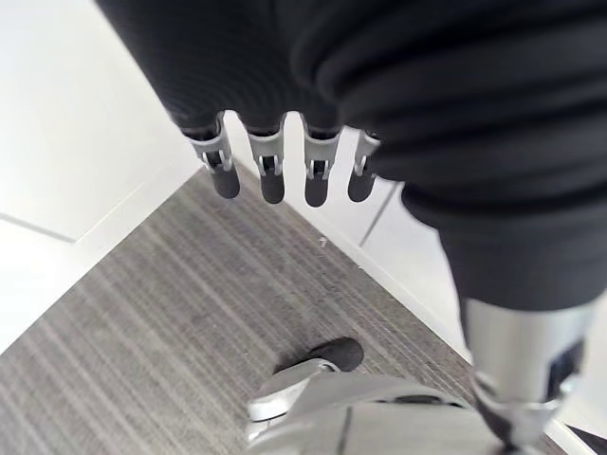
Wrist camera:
Prompt: Check if the point at (370, 290) is closer to camera than the point at (504, 334). Answer in JSON.
Response: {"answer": false}

Prompt: How far apart, point to point, are the point at (161, 412) and the grey carpet floor at (152, 312)? Report lengths in centimetres. Answer in JSON.
Response: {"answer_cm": 19.7}

Prompt: Can you tell how far the grey carpet floor at (152, 312) is from the camera? Report lengths in centimetres. Answer in JSON.
Response: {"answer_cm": 60.3}

Prompt: Please verify whether the lens is less than 40 cm from the point at (372, 283). Answer in JSON.
Response: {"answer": false}

